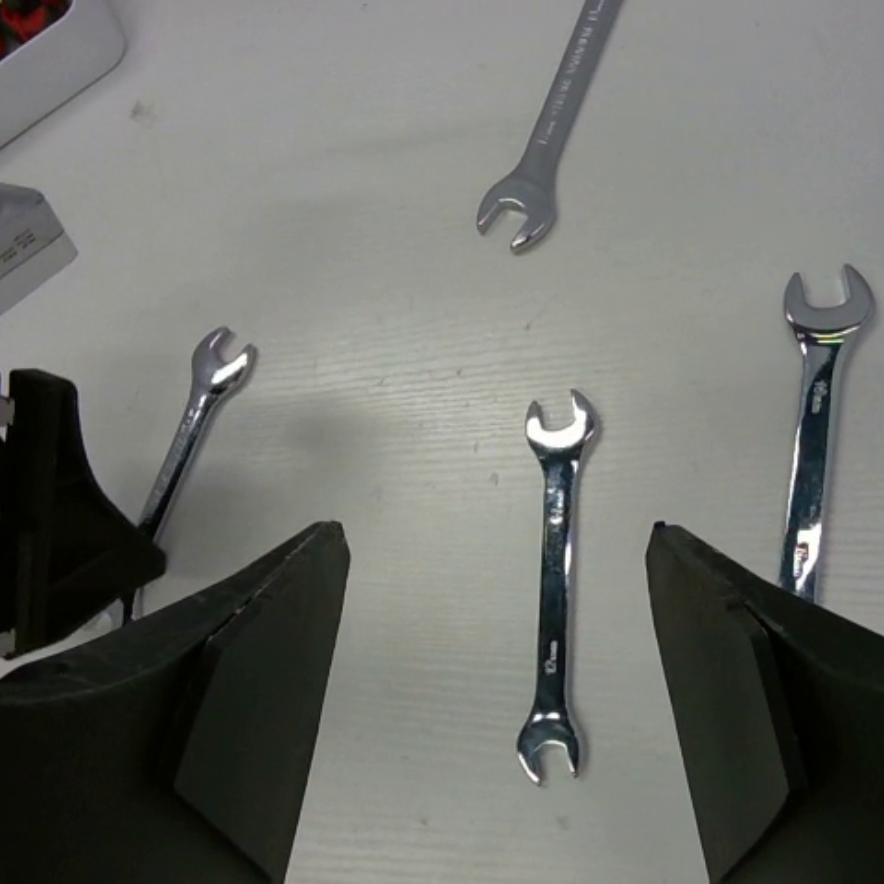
Switching this landscape shot to portrait by rotating it 90 degrees to the left, is the long wrench seen at (x=813, y=442) below or above the short wrench seen at (x=551, y=590)?
[1] below
[2] above
[2] above
If the short wrench seen at (x=551, y=590) were knocked directly away from the long wrench seen at (x=813, y=442), would it slide toward the left or right edge of the picture?
[1] right
[2] left
[2] left
Measuring distance in pixels from the image's bottom edge, which of the short wrench seen at (x=551, y=590) or the long wrench seen at (x=813, y=442) is farther?
[1] the short wrench
[2] the long wrench
[2] the long wrench
